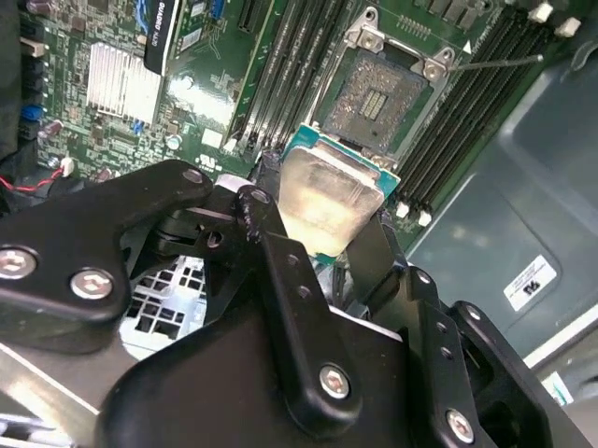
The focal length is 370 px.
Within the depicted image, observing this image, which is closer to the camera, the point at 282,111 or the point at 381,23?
the point at 381,23

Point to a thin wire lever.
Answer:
[505, 63]

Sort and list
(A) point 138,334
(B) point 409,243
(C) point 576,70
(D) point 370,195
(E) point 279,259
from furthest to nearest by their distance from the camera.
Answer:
(B) point 409,243 → (A) point 138,334 → (C) point 576,70 → (D) point 370,195 → (E) point 279,259

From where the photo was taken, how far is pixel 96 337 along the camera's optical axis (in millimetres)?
58

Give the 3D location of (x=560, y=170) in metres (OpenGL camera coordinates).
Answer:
(0.148, 0.029, -0.206)

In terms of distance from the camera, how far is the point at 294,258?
88 mm

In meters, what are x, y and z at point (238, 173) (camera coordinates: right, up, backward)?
(-0.045, 0.038, -0.287)

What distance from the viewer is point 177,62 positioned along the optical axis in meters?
0.194

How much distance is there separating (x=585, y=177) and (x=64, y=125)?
1.085ft

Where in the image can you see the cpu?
(321, 190)

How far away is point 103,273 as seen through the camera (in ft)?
0.206

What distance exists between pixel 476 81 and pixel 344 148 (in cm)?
15.8

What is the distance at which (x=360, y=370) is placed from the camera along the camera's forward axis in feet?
0.250

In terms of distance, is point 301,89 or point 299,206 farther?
point 301,89

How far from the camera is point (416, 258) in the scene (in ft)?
1.026

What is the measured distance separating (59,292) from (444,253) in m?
0.267

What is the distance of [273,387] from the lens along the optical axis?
0.206 ft

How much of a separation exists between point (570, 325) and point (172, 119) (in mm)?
260

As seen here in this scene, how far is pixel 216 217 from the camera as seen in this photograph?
0.103 m
